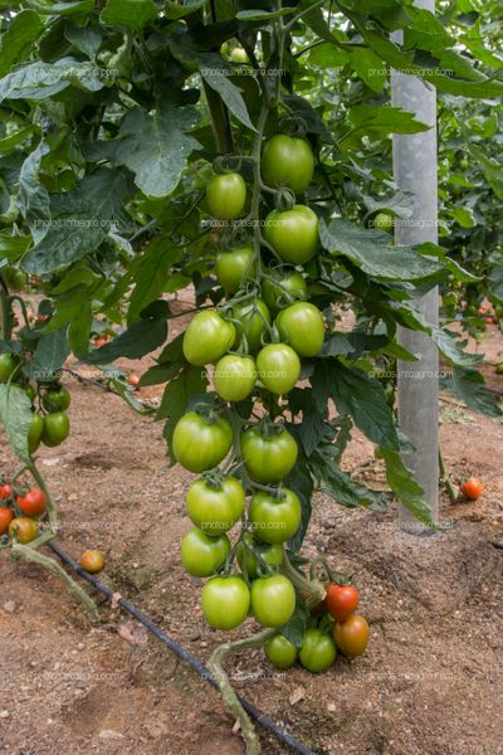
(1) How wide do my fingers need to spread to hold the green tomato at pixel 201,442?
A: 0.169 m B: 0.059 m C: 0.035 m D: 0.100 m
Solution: B
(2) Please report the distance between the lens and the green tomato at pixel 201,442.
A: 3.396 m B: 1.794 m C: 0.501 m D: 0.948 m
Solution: D
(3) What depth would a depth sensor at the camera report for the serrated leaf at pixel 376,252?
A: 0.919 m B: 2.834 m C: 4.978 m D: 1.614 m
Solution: A
